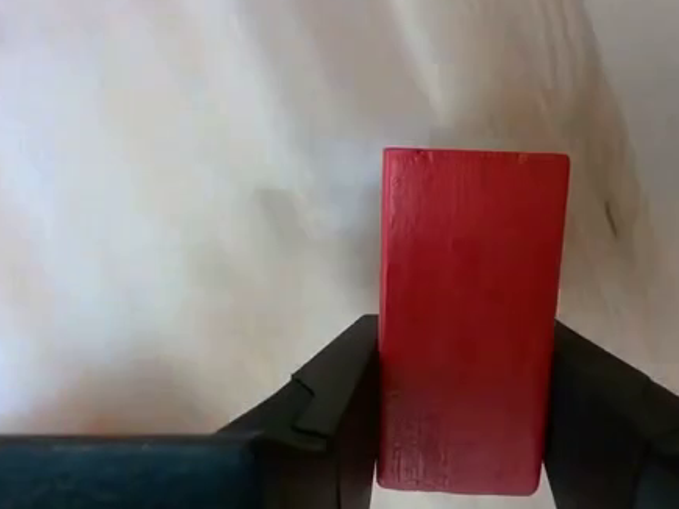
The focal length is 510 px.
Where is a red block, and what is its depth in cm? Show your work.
Location: (475, 203)
Opposite edges: (464, 493), (476, 152)
Span in pixels = √((476 − 464)² + (493 − 152)²) = 341 px
Physical span ≈ 5.8 cm
Depth = focal length × physical span ÷ span in pixels = 510 × 5.8 ÷ 341 = 8.7 cm
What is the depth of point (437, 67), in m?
0.153
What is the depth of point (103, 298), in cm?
18.2
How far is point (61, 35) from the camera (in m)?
0.165
